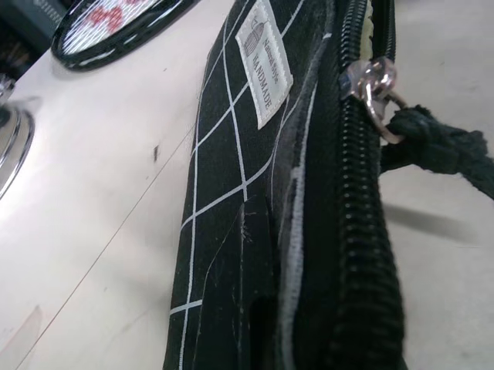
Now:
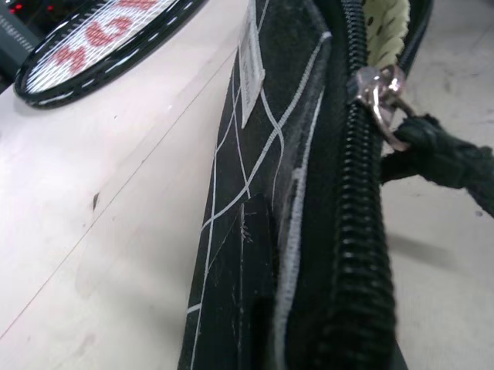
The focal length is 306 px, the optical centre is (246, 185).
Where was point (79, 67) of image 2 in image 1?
[117, 25]
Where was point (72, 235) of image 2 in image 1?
[135, 187]
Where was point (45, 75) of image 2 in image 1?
[81, 37]
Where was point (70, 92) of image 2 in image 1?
[112, 50]
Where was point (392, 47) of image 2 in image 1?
moved
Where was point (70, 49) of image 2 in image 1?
[104, 10]
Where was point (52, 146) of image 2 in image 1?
[99, 105]
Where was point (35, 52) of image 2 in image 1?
[70, 13]
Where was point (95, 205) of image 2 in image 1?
[156, 157]
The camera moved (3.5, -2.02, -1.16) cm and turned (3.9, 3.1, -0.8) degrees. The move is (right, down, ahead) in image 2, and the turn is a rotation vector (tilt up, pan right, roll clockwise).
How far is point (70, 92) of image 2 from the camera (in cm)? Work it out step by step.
Match in image 1: (112, 50)
Lens distortion: small
With the camera's turn undone = (112, 50) rotated by (-3.9, -3.1, 0.8) degrees = (98, 69)
Parallax in x = 98 - 70 = 28 px
Pixels from centre = 98 - 246 = -148 px
Depth = (focal length · move right - pixels from centre · move ahead) / parallax = (306 · 3.5 - (-148) · (-1.16)) / 28 = (1071 - 171.68) / 28 = 899.32 / 28 = 32.1 cm
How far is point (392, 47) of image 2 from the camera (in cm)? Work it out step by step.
Match in image 1: it moved, so can't triangulate
Depth by eye ≈ 7.3 cm
